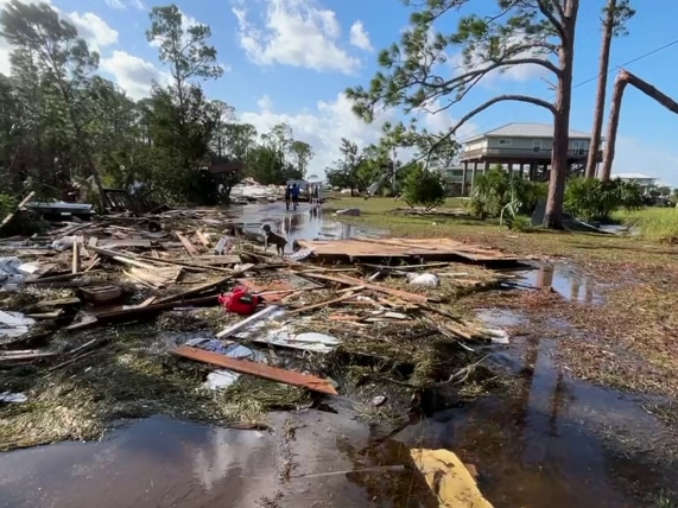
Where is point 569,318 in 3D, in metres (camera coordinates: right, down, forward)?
(3.08, 0.87, 6.46)

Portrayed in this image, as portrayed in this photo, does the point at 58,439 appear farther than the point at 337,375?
No

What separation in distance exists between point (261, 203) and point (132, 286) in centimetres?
3464

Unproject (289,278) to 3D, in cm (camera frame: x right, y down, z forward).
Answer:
(-89, 43, 819)

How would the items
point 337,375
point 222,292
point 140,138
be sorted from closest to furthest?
point 337,375
point 222,292
point 140,138

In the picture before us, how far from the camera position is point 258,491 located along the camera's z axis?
8.97 feet

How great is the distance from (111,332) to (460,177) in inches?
2997

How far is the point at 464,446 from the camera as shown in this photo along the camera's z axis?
3292 millimetres

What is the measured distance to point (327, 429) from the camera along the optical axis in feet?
11.3

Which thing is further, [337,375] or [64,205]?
[64,205]

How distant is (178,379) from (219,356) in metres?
0.49

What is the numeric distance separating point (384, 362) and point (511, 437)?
1.32 meters

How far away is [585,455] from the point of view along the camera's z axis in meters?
3.25

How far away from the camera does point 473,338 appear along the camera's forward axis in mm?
5313

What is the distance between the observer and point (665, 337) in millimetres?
5580

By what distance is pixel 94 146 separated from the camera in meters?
34.8

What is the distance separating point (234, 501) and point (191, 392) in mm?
1408

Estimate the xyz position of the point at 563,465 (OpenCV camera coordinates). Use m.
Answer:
(1.45, 1.38, 3.12)

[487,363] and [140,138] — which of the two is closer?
[487,363]

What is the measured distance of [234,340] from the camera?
16.6 feet

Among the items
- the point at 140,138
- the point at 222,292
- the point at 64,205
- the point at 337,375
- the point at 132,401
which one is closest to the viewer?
the point at 132,401

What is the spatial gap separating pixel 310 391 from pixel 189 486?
4.56 ft

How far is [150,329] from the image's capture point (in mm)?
5398
